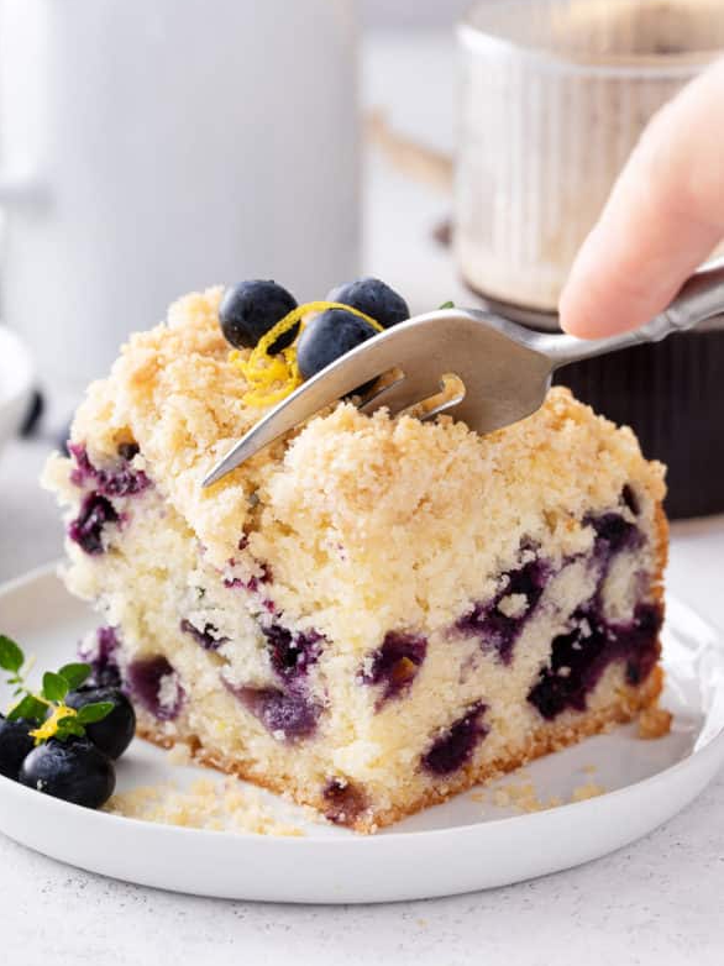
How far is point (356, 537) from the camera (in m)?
0.670
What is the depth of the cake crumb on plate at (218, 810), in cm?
66.1
